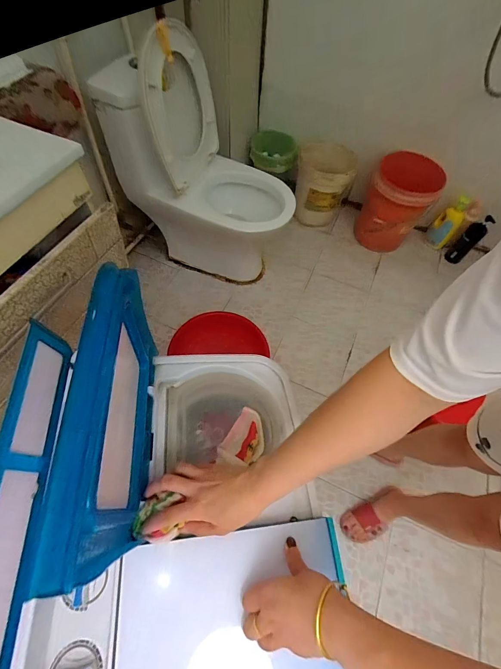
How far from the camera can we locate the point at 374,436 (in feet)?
1.062

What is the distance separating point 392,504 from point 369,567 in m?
0.218

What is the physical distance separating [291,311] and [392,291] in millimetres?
528

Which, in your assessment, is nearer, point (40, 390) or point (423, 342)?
point (423, 342)

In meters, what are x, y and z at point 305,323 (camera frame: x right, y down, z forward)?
(0.250, -0.048, 1.360)

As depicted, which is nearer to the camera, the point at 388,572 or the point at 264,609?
the point at 264,609

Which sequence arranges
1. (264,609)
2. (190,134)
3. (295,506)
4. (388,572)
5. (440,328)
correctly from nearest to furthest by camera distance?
1. (440,328)
2. (264,609)
3. (295,506)
4. (388,572)
5. (190,134)

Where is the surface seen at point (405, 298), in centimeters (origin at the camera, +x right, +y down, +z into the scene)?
(76.5, -17.8, 147.8)

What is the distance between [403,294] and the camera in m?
1.484

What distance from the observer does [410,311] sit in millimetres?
1385

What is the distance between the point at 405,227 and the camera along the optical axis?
1558 mm

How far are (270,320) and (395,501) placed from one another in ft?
2.610

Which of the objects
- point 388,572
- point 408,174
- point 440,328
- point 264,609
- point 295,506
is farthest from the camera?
point 408,174

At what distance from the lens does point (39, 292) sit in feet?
1.745

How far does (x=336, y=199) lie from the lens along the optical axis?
5.100 ft

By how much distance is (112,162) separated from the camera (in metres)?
0.984

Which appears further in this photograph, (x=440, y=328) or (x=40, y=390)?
(x=40, y=390)

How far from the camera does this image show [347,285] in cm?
148.2

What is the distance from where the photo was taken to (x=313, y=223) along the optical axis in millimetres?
1604

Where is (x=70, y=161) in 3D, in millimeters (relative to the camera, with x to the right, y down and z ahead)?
(-317, -304, 527)

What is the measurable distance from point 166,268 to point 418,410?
4.144ft

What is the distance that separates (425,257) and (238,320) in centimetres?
105.5

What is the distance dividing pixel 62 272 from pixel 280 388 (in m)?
0.459
